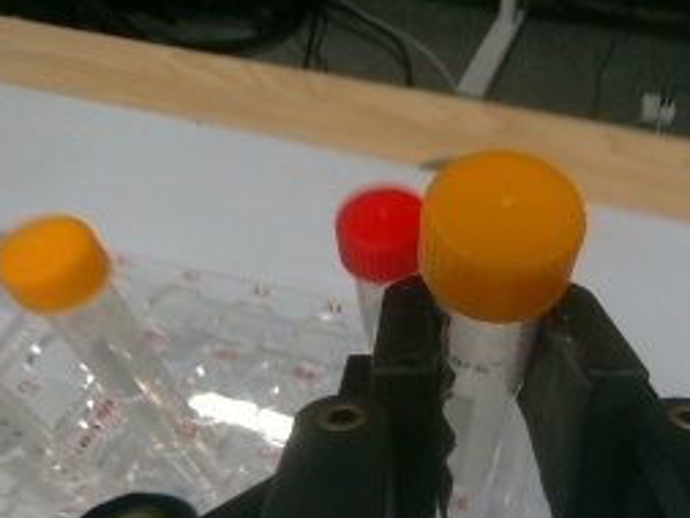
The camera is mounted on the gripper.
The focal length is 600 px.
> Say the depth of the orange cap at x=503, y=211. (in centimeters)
6.4
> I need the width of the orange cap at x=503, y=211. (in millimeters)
17
